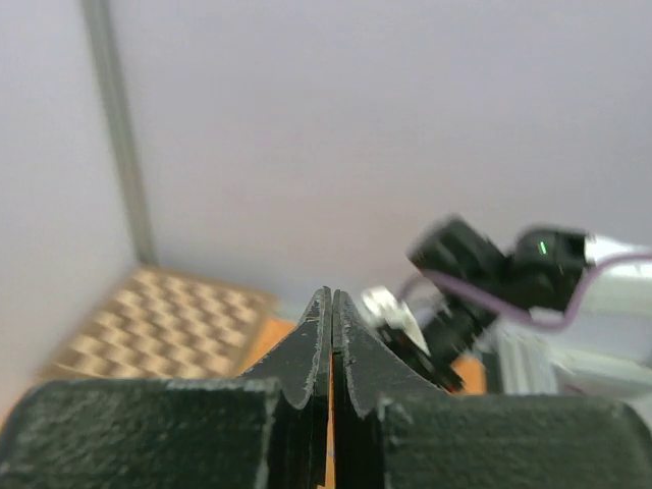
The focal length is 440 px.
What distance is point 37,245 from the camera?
64.0 cm

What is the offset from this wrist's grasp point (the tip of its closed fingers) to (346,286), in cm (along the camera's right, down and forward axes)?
(3.9, 6.4, 71.3)

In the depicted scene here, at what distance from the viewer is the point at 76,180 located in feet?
2.284

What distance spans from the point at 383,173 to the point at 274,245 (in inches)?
10.12

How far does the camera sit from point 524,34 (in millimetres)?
567

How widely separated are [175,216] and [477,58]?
0.596 meters

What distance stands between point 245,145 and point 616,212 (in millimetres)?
603

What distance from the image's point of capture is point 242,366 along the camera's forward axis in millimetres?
722

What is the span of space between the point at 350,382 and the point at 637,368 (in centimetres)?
95.0

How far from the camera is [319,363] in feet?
0.282

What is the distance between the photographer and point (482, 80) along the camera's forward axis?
23.98 inches

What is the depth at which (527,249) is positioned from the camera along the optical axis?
1.378ft

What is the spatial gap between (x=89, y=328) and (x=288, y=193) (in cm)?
41.1

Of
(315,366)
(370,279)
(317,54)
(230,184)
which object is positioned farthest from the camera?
(370,279)

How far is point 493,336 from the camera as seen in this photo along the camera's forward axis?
86.0 cm

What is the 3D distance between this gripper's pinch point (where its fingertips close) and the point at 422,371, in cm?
32.1

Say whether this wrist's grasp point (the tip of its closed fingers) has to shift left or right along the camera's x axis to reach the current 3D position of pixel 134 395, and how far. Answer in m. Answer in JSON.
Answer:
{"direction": "left", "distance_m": 0.017}

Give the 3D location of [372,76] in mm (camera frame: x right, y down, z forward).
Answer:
(67, -243, 638)

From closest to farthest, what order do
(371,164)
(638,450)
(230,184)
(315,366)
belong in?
(638,450) < (315,366) < (371,164) < (230,184)

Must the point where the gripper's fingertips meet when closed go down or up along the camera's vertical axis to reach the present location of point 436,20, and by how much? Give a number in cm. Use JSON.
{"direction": "up", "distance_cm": 31.6}

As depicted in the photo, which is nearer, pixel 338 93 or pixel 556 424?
pixel 556 424

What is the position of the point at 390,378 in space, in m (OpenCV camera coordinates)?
(0.012, 0.024, 0.078)

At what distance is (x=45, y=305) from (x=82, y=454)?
772mm

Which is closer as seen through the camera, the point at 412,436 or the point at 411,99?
the point at 412,436

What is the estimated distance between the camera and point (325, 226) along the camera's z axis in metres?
0.798

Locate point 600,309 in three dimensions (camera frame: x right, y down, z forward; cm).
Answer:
(25.6, 6.0, 40.1)
